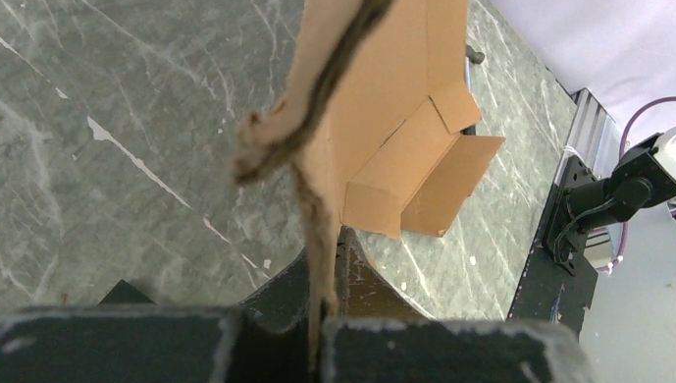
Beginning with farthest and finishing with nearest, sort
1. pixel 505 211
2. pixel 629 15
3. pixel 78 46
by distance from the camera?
pixel 629 15 > pixel 505 211 > pixel 78 46

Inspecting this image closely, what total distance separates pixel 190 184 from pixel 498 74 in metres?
0.49

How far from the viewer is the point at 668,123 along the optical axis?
72.5 cm

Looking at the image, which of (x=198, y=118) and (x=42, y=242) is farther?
(x=198, y=118)

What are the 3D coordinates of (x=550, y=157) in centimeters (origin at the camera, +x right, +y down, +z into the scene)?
(32.5, -5.1, 62.8)

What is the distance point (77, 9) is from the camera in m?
0.34

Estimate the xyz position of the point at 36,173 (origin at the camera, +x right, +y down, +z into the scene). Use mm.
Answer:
(-206, -13, 297)

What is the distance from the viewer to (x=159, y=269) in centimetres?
31.6

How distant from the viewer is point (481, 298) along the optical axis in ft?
1.53

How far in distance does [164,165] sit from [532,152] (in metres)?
0.50

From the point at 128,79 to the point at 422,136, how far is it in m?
0.30

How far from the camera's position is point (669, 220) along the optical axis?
0.77 m

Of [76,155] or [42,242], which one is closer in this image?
[42,242]

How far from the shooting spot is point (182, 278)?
12.67 inches

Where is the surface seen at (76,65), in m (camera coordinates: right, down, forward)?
(-0.202, -0.097, 0.332)

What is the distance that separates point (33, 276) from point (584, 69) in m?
0.84

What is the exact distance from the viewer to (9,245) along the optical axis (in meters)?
0.28

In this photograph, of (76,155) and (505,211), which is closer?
(76,155)

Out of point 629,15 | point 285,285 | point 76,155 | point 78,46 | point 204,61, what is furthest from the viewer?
point 629,15

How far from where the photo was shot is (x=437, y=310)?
430 millimetres

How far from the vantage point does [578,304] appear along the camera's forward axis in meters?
0.54

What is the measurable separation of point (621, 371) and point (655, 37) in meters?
0.51

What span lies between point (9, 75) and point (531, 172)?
23.04 inches
